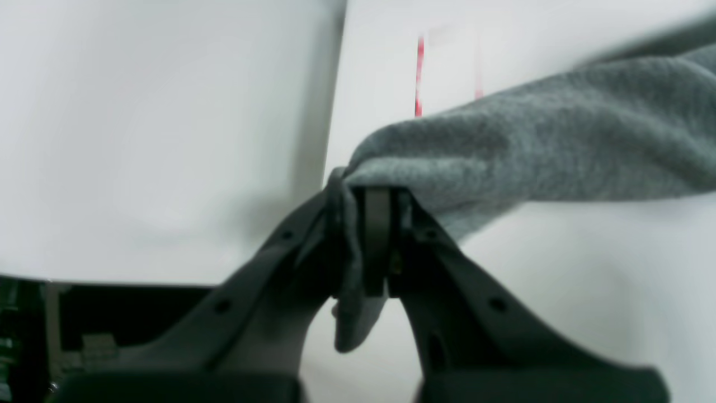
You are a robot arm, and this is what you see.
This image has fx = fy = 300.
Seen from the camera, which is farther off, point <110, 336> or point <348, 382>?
Point <110, 336>.
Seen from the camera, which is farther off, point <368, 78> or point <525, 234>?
Point <368, 78>.
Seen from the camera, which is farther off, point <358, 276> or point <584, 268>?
Point <584, 268>.
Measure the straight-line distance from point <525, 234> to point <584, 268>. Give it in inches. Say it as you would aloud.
Two inches.
